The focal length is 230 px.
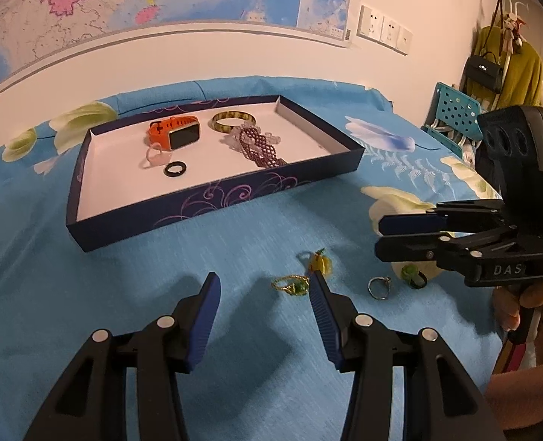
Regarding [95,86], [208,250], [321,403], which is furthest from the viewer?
[95,86]

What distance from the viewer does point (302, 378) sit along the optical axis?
108mm

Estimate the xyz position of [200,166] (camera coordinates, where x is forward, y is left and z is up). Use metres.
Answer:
(0.227, 0.072, 0.056)

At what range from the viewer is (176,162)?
0.722ft

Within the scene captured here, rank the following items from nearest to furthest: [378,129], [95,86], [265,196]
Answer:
1. [265,196]
2. [95,86]
3. [378,129]

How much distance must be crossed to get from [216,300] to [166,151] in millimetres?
198

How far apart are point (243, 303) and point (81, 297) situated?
4.56 inches

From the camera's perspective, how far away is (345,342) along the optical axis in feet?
0.231

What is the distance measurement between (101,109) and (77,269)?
27.6 centimetres

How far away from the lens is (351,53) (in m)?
0.429

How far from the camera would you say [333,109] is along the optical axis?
1.369ft

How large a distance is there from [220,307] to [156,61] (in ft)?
1.216

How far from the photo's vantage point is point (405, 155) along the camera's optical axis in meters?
0.328

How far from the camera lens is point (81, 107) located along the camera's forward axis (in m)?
0.239

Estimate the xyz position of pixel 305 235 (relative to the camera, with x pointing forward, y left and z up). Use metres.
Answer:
(0.184, -0.027, -0.012)

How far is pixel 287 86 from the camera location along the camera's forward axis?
0.405 meters

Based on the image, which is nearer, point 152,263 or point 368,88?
point 152,263

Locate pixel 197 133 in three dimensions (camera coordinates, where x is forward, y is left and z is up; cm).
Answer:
(25.2, 8.7, 10.4)

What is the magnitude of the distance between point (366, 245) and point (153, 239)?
0.172 metres

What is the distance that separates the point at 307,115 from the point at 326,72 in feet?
0.799

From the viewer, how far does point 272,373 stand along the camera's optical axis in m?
0.109

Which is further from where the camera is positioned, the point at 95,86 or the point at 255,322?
the point at 95,86

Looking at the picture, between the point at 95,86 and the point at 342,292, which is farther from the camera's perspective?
the point at 95,86
